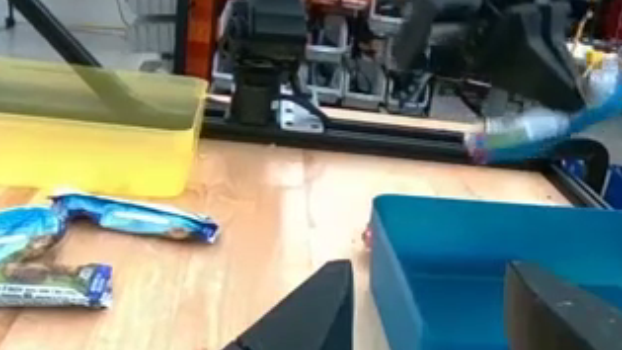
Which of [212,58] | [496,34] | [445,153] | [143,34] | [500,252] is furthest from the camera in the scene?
[143,34]

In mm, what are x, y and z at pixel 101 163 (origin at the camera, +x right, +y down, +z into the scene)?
(-183, -11, 582)

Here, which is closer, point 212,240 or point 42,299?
point 42,299

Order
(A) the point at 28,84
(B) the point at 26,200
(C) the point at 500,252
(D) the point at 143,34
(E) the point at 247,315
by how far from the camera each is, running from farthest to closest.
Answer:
(D) the point at 143,34 → (A) the point at 28,84 → (B) the point at 26,200 → (C) the point at 500,252 → (E) the point at 247,315

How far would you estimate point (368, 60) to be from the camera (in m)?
2.447

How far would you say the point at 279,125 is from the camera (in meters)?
0.777

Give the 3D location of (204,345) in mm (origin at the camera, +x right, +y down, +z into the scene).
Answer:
(-65, 105, 403)

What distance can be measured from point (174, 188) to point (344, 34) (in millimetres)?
1915

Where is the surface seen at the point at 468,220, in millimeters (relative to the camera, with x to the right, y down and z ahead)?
(127, 36, 501)

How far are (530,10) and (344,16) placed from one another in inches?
81.11

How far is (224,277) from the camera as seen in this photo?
18.90 inches

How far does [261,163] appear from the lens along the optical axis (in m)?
0.710

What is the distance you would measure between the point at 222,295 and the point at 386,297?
0.382 ft

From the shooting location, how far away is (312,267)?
20.03 inches

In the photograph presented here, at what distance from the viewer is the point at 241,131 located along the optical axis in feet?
2.499

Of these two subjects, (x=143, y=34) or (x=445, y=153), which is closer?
(x=445, y=153)

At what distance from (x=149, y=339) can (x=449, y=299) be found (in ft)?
0.736

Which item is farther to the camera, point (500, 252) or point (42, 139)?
point (42, 139)

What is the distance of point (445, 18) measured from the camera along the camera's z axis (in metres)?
0.373

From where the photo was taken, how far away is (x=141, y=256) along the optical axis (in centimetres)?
49.8

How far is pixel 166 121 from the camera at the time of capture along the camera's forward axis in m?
0.720

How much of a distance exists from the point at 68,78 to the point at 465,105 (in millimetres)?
2287

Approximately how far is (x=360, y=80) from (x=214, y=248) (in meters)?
2.022
